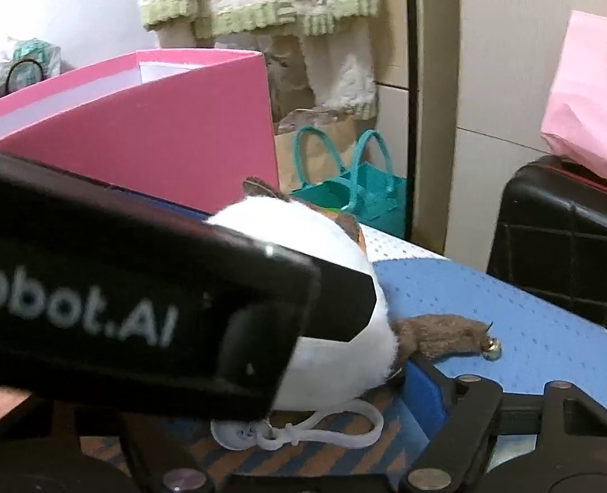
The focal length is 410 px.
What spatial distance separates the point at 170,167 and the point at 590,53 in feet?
2.211

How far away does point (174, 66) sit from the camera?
270mm

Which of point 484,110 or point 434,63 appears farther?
point 434,63

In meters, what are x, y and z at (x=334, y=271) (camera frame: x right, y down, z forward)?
(0.008, 0.006, 0.102)

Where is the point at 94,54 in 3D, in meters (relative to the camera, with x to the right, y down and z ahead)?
(-0.696, -0.651, 1.170)

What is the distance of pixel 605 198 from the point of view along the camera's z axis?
1.704 feet

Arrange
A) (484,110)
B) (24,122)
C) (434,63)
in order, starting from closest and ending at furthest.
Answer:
(24,122)
(484,110)
(434,63)

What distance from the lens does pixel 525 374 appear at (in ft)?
0.507

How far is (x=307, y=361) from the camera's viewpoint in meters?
0.117

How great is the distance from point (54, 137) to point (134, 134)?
0.114 ft

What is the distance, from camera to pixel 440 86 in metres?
0.933

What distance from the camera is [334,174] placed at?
3.485 ft

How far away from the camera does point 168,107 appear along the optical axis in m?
0.166

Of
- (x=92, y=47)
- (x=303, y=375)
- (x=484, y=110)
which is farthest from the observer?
(x=92, y=47)

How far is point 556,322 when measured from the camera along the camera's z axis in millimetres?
177

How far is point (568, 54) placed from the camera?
53.1cm

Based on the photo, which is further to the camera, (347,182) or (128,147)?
(347,182)

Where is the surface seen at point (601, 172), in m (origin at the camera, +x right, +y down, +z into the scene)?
(0.474, -0.125, 0.536)

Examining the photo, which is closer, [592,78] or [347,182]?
[592,78]

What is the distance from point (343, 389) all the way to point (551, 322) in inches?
4.81

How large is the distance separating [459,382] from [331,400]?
0.046 metres

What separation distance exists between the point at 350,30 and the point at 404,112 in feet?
0.870

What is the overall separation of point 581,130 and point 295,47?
875 mm
